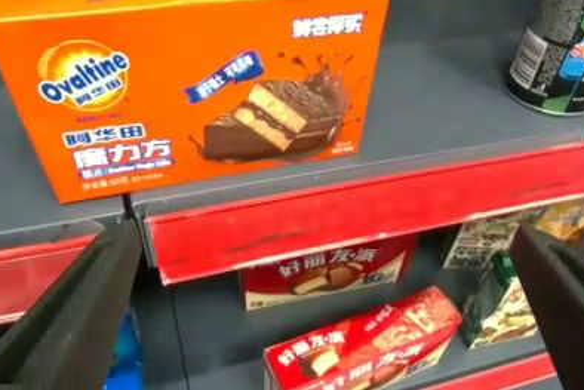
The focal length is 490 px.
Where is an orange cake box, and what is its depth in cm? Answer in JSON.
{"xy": [188, 83], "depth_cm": 24.0}
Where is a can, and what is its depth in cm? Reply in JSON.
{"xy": [578, 39], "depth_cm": 30.6}
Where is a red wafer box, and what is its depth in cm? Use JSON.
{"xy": [334, 364], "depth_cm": 55.7}
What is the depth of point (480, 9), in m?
0.44
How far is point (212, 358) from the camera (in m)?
0.67
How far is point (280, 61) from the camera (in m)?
0.24
